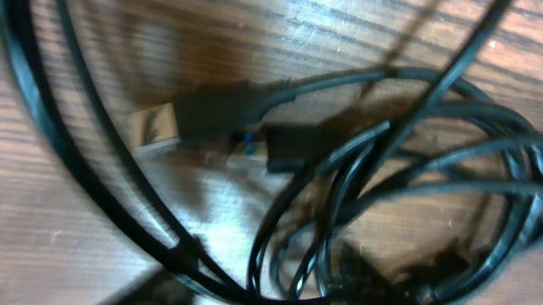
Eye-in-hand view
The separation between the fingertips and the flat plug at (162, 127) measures 54 millimetres.
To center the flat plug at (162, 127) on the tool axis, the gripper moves 32 millimetres to the left and 43 millimetres up.
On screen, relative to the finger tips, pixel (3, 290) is lower.
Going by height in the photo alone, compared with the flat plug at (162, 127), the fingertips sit lower.
